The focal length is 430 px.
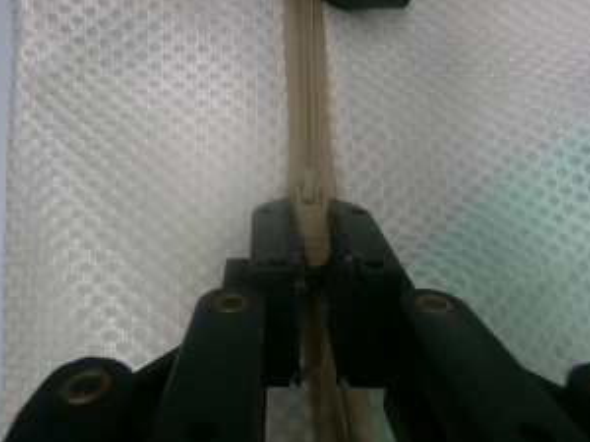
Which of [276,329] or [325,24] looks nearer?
[276,329]

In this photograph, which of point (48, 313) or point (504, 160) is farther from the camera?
point (504, 160)

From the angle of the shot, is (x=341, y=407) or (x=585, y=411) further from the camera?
(x=341, y=407)

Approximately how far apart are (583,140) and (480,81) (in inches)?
1.31

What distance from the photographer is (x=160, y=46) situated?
119mm

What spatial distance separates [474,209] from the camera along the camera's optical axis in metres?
0.124

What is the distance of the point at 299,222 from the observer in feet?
0.315

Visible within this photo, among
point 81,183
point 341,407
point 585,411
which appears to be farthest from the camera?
point 81,183

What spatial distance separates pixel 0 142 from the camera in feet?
0.373

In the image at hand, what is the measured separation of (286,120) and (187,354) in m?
0.065

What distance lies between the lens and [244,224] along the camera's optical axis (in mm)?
110

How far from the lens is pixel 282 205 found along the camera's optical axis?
98mm

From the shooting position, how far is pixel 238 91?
121 millimetres

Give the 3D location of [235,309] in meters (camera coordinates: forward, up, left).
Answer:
(0.069, -0.014, 0.010)

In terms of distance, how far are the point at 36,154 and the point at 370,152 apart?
9.2cm

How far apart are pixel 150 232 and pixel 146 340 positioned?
0.028m

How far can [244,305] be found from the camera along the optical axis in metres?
0.070

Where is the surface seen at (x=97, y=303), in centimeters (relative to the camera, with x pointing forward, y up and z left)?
(10.7, -2.1, 5.1)

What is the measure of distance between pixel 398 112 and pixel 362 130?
1.4cm

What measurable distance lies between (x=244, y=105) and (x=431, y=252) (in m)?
0.066

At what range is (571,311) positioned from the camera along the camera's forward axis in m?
0.120

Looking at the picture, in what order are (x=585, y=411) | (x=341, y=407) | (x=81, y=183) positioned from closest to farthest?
(x=585, y=411)
(x=341, y=407)
(x=81, y=183)

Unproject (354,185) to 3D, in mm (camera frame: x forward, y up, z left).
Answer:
(113, 9, -15)
